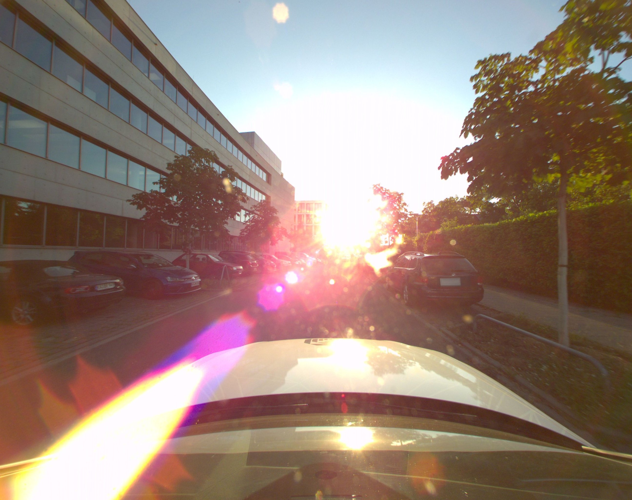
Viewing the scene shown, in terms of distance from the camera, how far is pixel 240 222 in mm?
27653

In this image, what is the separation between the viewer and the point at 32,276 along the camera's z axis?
4.79m

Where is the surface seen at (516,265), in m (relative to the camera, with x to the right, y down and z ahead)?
(6.74, 0.57, 8.14)

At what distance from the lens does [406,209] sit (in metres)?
12.8

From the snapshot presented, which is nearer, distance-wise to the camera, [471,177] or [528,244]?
[471,177]

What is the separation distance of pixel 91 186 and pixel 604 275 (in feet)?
62.4

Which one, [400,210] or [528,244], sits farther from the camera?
[400,210]

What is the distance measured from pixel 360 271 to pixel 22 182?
60.5 feet

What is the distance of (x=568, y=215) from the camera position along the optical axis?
626 cm

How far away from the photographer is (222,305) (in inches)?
278

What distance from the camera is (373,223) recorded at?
40.7 feet

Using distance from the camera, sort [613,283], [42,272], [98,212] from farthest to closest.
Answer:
1. [98,212]
2. [613,283]
3. [42,272]

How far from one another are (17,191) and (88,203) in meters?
2.57

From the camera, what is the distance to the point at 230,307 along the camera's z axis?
670 cm

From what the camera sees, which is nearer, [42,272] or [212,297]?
[42,272]

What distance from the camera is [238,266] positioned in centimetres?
1305

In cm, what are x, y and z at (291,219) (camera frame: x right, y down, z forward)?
(-586, -572, 4687)

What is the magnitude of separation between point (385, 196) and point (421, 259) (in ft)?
25.6

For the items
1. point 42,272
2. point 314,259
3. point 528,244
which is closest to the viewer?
point 42,272

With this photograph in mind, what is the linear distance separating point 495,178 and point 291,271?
19.4 m

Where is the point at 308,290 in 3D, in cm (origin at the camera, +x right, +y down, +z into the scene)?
(-49, 166, 948)

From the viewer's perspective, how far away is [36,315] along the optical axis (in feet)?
15.3

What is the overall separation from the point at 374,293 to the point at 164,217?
8881mm
